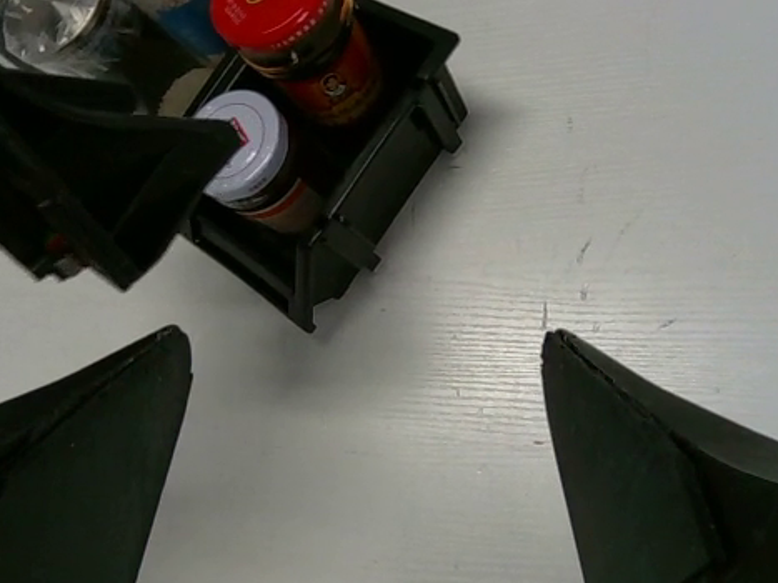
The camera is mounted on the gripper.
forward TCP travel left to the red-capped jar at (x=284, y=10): 21.0 centimeters.
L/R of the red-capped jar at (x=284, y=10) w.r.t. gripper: Left.
